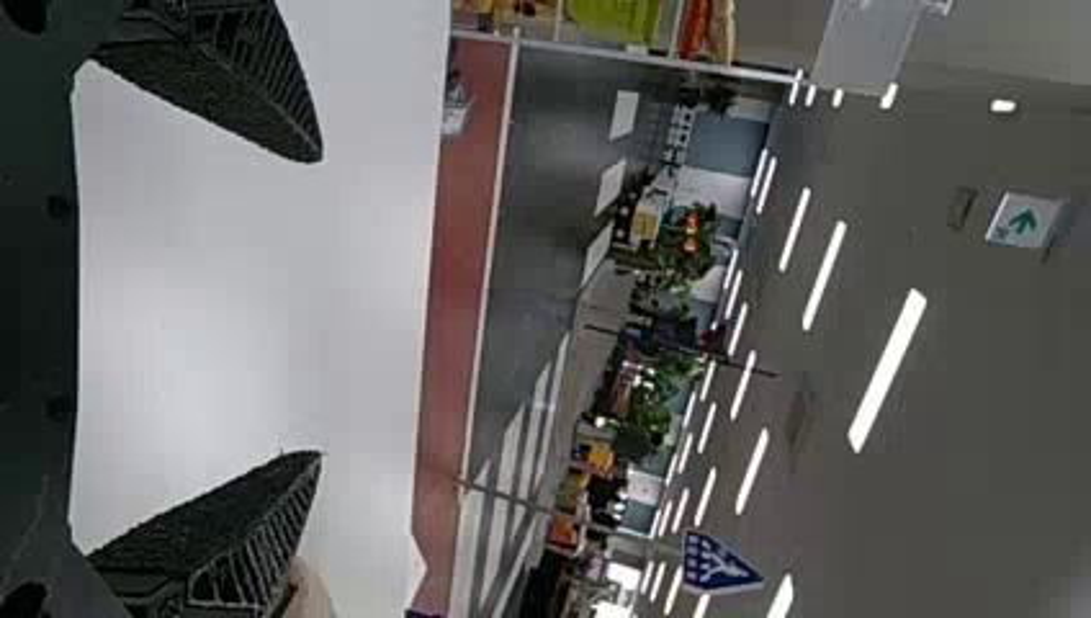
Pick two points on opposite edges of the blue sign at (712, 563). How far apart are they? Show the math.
True size ~ 37.9 cm
Endpoints: (683, 563), (744, 563)
Size in pixels = 744 - 683 = 61 px
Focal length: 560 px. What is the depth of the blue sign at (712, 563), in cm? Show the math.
Depth = focal length * true size / size in pixels = 560 * 37.9 / 61 = 347.9 cm
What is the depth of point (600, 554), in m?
9.149
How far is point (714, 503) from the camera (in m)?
8.809
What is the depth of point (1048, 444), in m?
2.373
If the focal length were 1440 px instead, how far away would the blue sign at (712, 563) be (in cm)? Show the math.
Depth = focal length * true size / size in pixels = 1440 * 37.9 / 61 = 894.7 cm
